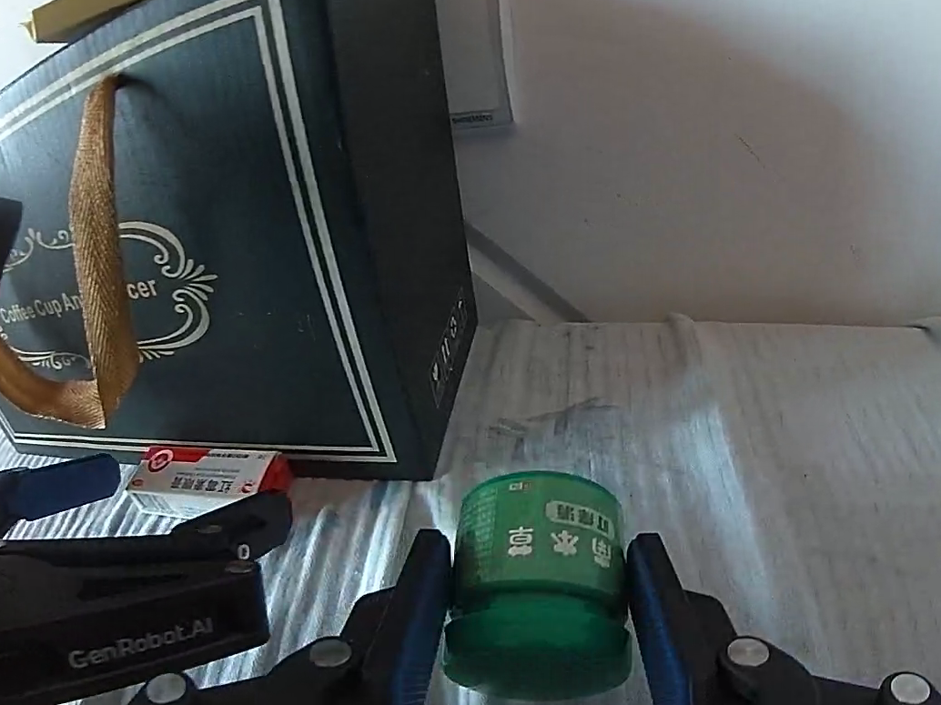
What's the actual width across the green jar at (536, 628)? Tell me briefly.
About 1.4in.
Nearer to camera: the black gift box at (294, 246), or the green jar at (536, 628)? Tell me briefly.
The closer one is the green jar.
